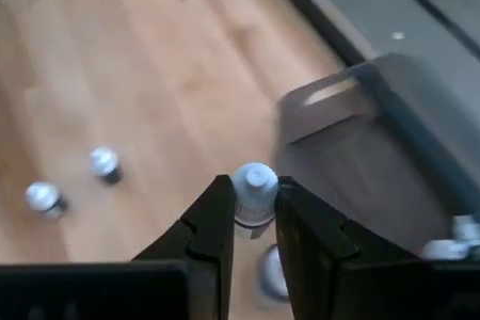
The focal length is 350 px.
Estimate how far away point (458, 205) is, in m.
0.306
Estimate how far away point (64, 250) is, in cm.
27.5
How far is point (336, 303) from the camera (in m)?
0.059
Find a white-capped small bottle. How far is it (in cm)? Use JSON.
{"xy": [45, 200], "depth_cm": 25.8}
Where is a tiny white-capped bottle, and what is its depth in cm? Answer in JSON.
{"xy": [105, 157], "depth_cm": 27.3}
